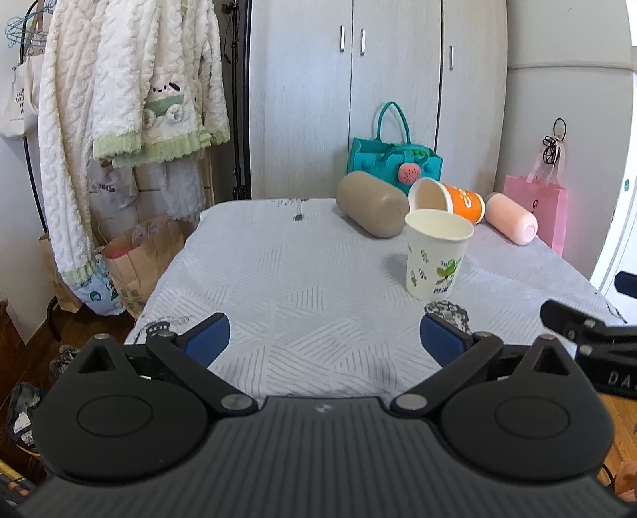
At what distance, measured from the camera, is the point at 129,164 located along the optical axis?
1.961 feet

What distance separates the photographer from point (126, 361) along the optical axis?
0.230 feet

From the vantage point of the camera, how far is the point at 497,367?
81 millimetres

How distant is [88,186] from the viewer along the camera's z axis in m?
0.671

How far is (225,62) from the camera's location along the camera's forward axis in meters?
1.012

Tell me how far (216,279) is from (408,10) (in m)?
1.116

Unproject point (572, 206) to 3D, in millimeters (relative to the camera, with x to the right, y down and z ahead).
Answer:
(846, -164, 710)

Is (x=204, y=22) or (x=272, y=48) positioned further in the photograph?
(x=272, y=48)

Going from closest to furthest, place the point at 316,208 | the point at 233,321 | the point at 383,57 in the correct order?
the point at 233,321 → the point at 316,208 → the point at 383,57

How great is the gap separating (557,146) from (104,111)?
1.313 metres

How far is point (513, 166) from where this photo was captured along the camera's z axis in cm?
104.8

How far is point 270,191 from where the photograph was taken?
1054mm

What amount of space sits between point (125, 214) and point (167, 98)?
2.551 ft

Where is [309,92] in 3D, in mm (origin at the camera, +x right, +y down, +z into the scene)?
(-32, -561, 900)

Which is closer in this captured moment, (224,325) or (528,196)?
(224,325)

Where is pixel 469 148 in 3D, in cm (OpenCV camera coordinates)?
(63.5, -46.0, 107.5)

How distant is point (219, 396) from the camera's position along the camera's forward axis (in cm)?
6.3

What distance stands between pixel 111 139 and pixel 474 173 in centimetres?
130.6

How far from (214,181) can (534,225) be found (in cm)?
115.0

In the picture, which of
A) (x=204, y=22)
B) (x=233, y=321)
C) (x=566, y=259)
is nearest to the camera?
(x=233, y=321)

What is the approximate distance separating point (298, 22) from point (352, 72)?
265 millimetres

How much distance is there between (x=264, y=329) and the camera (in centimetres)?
25.5
